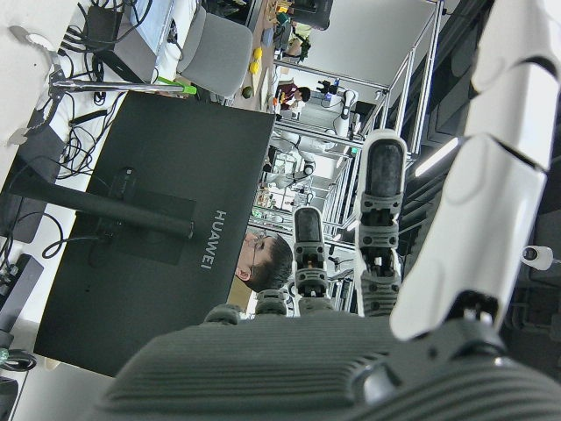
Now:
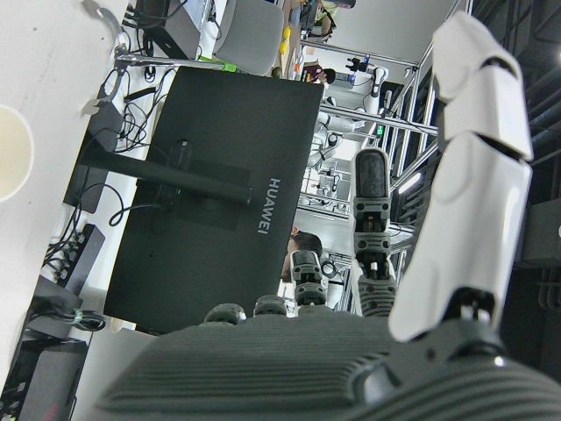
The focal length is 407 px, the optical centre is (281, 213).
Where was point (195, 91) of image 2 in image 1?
[142, 118]
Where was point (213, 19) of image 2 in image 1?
[174, 41]
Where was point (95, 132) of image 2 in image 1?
[29, 159]
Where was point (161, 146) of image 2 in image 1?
[103, 174]
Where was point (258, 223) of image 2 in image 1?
[201, 257]
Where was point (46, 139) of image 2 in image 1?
out of view
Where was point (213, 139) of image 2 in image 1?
[159, 168]
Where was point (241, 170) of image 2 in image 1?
[186, 201]
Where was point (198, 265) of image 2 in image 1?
[137, 301]
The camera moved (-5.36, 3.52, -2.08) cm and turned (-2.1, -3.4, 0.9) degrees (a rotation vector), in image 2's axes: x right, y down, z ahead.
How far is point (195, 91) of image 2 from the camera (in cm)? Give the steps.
Same point in image 1: (142, 118)
Lens distortion: small
With the camera's turn undone = (142, 118) rotated by (2.1, 3.4, -0.9) degrees = (166, 106)
Shift in x = 166 − 195 = -29 px
Pixels from centre = 166 − 281 = -115 px
Depth = (focal length × move right − pixels from centre × move ahead) / shift = (407 × (-5.36) − (-115) × (-2.08)) / (-29) = (-2181.52 − 239.2) / (-29) = -2420.72 / (-29) = 83.5 cm
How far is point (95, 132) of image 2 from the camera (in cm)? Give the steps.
Same point in image 1: (29, 159)
Lens distortion: small
With the camera's turn undone = (29, 159) rotated by (2.1, 3.4, -0.9) degrees = (59, 150)
Shift in x = 59 − 95 = -36 px
Pixels from centre = 59 − 281 = -222 px
Depth = (focal length × move right − pixels from centre × move ahead) / shift = (407 × (-5.36) − (-222) × (-2.08)) / (-36) = (-2181.52 − 461.76) / (-36) = -2643.28 / (-36) = 73.4 cm
